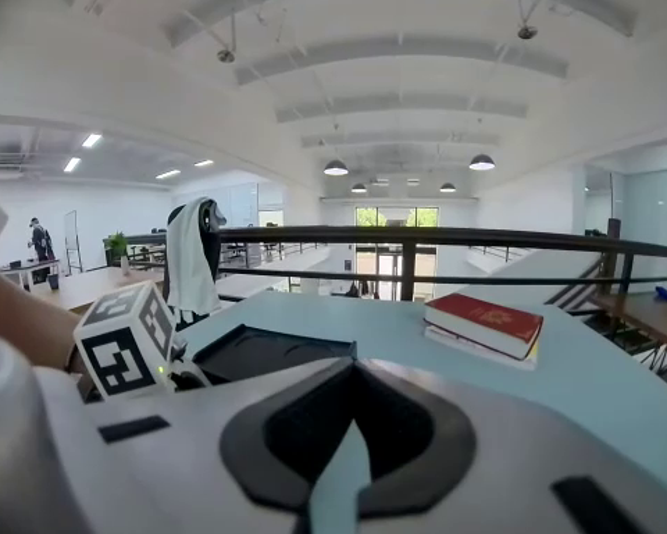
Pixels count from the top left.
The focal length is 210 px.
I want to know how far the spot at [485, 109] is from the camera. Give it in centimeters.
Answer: 307.4
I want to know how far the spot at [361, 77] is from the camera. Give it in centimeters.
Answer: 300.5
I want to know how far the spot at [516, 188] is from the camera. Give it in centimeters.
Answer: 390.7
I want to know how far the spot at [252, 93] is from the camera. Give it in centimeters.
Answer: 336.2
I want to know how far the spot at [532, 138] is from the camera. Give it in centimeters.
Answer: 301.7
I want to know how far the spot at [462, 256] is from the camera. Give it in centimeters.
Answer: 633.9
